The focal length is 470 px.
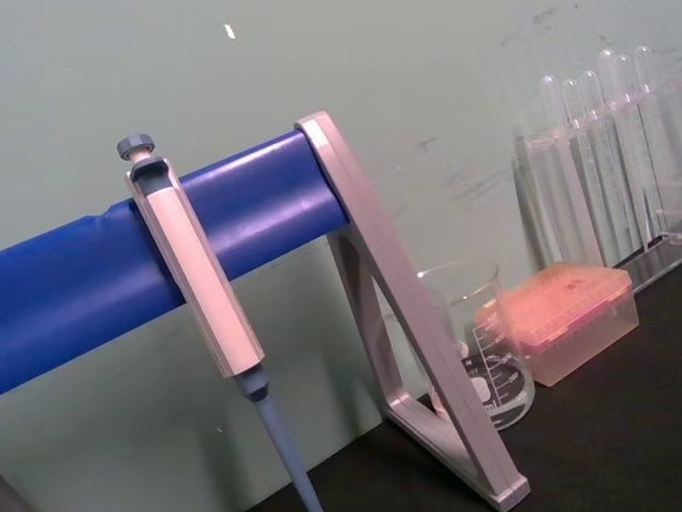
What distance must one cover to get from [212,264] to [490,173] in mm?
304

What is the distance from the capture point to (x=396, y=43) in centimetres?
37.0

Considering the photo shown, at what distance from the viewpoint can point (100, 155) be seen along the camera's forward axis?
322mm

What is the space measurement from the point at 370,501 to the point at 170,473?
0.161 m

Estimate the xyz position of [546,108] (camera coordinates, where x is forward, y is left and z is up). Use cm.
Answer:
(42.1, -18.8, 13.4)

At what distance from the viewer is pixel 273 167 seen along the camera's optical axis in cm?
21.3

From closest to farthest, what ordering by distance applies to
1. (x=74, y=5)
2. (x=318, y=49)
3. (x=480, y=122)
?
(x=74, y=5), (x=318, y=49), (x=480, y=122)

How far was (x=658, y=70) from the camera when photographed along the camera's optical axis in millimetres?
444

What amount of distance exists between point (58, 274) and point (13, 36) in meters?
0.202

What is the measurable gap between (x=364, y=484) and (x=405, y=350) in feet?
0.346

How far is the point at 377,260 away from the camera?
242 millimetres

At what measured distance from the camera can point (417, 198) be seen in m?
0.399

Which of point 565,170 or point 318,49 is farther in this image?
point 565,170

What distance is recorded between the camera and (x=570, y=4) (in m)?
0.410

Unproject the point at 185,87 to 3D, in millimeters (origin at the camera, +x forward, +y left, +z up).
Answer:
(330, 110, 119)

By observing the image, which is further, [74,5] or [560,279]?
[560,279]

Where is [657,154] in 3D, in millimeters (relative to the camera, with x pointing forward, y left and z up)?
(459, -318, 102)

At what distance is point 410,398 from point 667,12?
0.437 m

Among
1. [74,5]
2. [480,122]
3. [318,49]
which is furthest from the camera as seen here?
[480,122]

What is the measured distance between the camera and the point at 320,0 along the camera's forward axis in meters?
0.347

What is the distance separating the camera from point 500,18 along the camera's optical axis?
39.1cm

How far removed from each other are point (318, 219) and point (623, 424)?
0.241 meters

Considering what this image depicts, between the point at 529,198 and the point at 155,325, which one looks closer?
the point at 155,325
